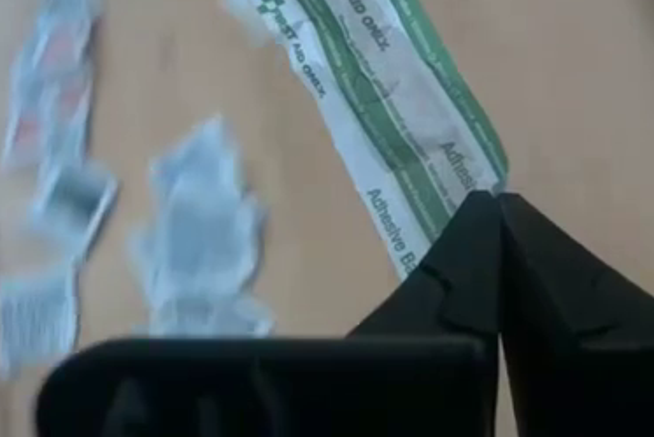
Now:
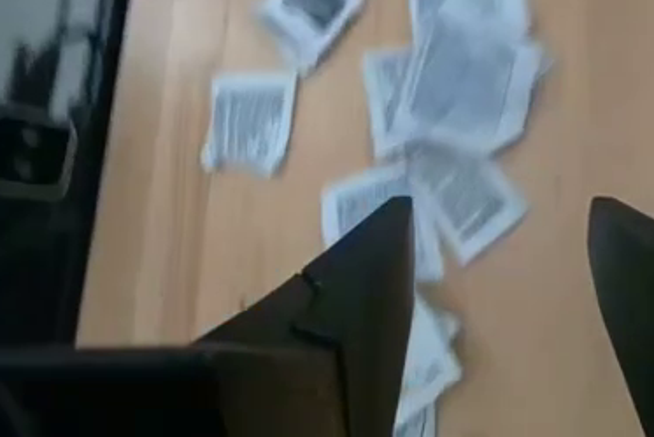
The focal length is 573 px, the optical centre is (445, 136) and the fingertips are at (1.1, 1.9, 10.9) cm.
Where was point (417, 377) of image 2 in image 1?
out of view
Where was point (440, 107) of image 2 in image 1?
[192, 263]
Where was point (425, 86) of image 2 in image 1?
[175, 251]
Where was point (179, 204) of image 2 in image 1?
out of view
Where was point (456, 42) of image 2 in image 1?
[192, 211]
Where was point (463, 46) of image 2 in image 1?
[198, 212]
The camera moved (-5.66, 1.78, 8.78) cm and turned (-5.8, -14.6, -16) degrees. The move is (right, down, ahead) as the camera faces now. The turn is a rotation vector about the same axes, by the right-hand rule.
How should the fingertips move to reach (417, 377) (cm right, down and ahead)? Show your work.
Same point in image 1: out of view, so can't triangulate
Depth by eye ≈ 20.2 cm
Right of the camera = (x - centre x) · depth / focal length = (417 - 445) · 20.2 / 573 = -1.0 cm
Down from the camera = (y - centre y) · depth / focal length = (377 - 136) · 20.2 / 573 = 8.5 cm
Offset = (right, down, depth) - fingertips = (-1.0, 8.5, 20.2) - (1.1, 1.9, 10.9) = (-2.1, 6.6, 9.3) cm
Would the fingertips close on that exact spot? no
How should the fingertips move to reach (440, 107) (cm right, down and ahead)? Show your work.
Same point in image 1: (192, 263)
Lens distortion: small
With the camera's turn undone = (192, 263) rotated by (5.8, 14.6, 16) degrees = (338, 148)
Disparity in x = 338 - 440 = -102 px
Pixels from centre = 338 - 445 = -107 px
Depth = (focal length · move right - pixels from centre · move ahead) / disparity = (573 · (-5.66) - (-107) · 8.78) / (-102) = (-3243.18 - (-939.46)) / (-102) = -2303.72 / (-102) = 22.6 cm
Right of the camera = (x - centre x) · depth / focal length = (440 - 445) · 22.6 / 573 = -0.2 cm
Down from the camera = (y - centre y) · depth / focal length = (107 - 136) · 22.6 / 573 = -1.1 cm
Offset = (right, down, depth) - fingertips = (-0.2, -1.1, 22.6) - (1.1, 1.9, 10.9) = (-1.3, -3.0, 11.7) cm
Would the fingertips close on that exact spot? no
